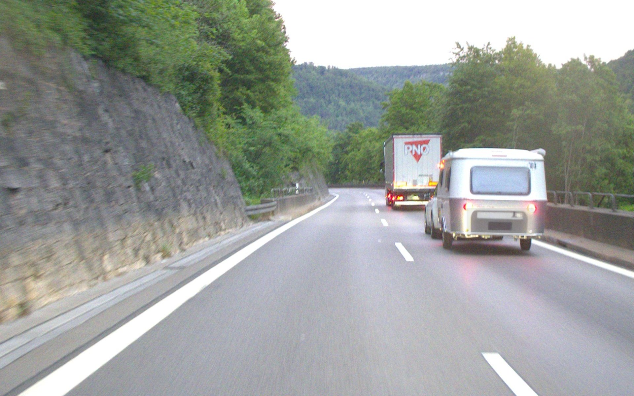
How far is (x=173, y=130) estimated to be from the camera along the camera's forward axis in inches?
1079

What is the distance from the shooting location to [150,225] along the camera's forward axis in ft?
67.0

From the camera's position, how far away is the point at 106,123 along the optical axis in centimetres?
1996

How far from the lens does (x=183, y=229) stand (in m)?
23.7

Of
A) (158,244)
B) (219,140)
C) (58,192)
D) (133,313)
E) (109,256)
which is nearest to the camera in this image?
(133,313)

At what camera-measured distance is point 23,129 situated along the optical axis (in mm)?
14522

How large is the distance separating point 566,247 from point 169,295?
14331 millimetres

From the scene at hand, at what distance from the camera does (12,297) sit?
11721 millimetres

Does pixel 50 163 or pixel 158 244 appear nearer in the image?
pixel 50 163

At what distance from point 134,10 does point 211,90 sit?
1327 cm

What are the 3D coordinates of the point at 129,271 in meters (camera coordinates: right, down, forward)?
(-2.85, 1.19, 17.47)

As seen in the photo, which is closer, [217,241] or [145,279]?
[145,279]

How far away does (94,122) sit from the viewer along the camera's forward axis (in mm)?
18928

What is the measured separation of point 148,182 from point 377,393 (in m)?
13.9

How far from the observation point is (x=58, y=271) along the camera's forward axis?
45.2 ft

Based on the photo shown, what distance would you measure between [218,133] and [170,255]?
49.7 ft

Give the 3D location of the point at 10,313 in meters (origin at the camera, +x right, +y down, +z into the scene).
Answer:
(-3.10, 1.21, 11.51)

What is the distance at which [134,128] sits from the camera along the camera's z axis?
73.4 ft

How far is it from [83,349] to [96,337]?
80 cm

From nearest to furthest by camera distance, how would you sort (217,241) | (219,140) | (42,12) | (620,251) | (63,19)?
(42,12), (63,19), (620,251), (217,241), (219,140)

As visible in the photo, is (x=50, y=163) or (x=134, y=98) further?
(x=134, y=98)

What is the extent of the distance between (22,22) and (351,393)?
10041 mm

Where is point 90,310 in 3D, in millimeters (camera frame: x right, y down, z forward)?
(-2574, 1329, 13005)
